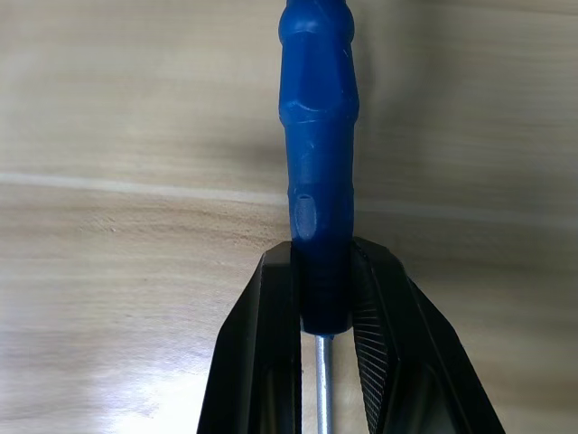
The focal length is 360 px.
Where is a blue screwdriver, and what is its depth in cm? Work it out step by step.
Position in the image: (319, 164)
Opposite edges: (288, 169), (352, 169)
Size in the image = 352 − 288 = 64 px
Physical size ≈ 1.6 cm
Depth = focal length × physical size ÷ size in the image = 360 × 1.6 ÷ 64 = 9.0 cm
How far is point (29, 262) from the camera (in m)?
0.126
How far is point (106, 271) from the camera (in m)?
0.125
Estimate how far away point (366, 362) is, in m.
0.072
